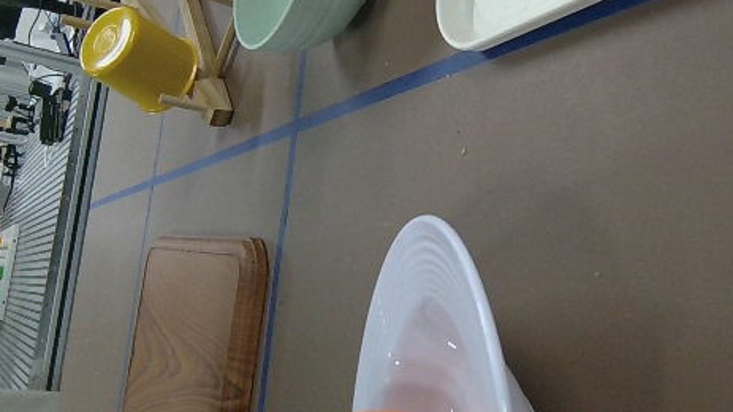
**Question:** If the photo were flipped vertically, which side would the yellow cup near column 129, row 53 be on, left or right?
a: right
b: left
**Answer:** b: left

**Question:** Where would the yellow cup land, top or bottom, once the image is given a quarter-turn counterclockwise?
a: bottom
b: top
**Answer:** a: bottom

